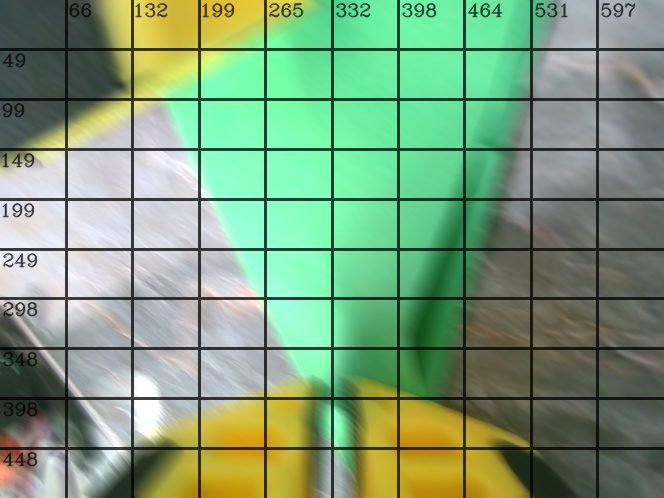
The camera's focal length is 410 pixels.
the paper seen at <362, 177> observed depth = 7.3 centimetres.
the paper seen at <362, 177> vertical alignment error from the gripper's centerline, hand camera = Up: 5.1 centimetres.
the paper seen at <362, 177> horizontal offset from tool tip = Right: 0.4 centimetres.
